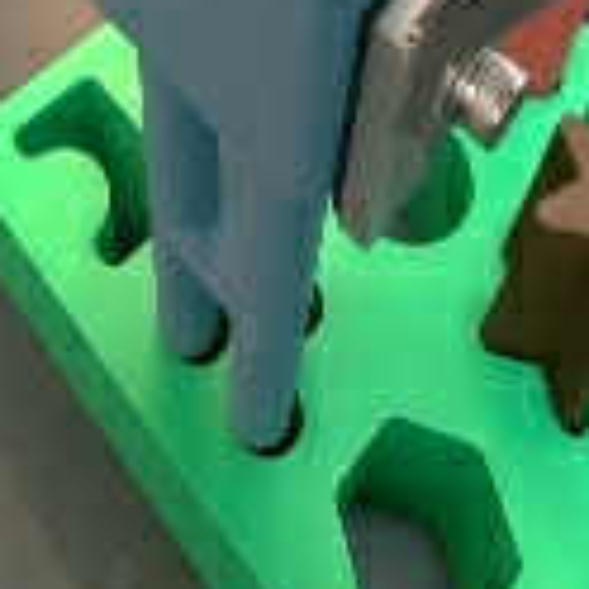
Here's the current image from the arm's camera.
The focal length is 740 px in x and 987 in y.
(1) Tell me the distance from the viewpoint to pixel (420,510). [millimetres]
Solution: 270
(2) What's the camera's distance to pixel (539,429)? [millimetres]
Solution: 243
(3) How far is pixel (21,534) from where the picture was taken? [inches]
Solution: 10.0
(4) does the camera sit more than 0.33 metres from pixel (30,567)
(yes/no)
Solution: no
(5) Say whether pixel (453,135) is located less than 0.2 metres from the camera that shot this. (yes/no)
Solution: no
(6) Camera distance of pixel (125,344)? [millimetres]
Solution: 234
